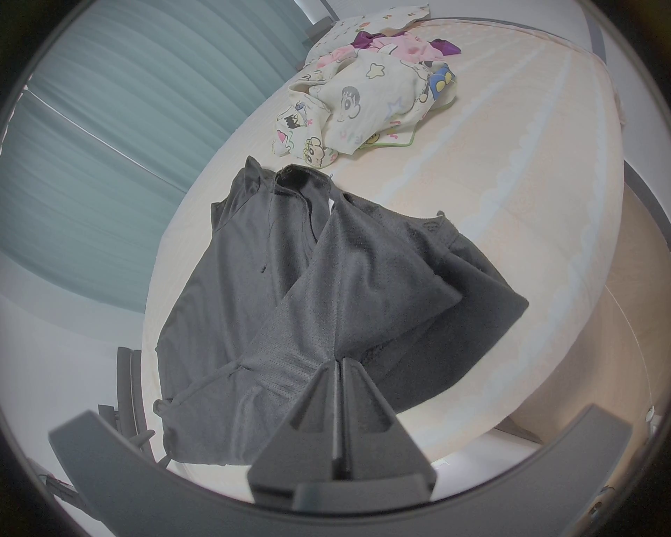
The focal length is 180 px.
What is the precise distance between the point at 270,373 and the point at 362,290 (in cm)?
9.7

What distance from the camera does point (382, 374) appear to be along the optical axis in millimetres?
96

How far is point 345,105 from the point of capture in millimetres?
147

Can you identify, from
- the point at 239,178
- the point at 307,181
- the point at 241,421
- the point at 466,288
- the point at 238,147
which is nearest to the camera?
the point at 466,288

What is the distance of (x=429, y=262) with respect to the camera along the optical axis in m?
0.097

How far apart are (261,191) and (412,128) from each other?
228 millimetres

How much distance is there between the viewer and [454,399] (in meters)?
0.078

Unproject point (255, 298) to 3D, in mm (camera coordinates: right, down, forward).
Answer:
(-85, 31, 182)

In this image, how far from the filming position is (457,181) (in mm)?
119

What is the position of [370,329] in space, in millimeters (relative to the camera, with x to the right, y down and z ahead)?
(21, 36, 104)

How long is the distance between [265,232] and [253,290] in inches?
2.91

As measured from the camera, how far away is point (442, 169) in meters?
0.130

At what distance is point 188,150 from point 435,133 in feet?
5.386

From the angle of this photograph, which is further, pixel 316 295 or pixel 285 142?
pixel 285 142

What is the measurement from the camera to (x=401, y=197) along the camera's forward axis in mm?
142

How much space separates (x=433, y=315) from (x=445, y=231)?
0.173 feet

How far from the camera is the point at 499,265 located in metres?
0.088

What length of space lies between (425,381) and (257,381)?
132 mm

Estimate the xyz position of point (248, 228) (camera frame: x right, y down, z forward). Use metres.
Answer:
(-0.123, -0.058, 0.240)

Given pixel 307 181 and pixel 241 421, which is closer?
pixel 241 421

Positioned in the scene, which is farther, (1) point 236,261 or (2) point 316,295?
(1) point 236,261

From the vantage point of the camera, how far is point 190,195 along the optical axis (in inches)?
30.15

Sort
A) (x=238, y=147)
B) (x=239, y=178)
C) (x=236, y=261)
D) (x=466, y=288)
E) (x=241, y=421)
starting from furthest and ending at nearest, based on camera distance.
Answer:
(x=238, y=147), (x=239, y=178), (x=236, y=261), (x=241, y=421), (x=466, y=288)
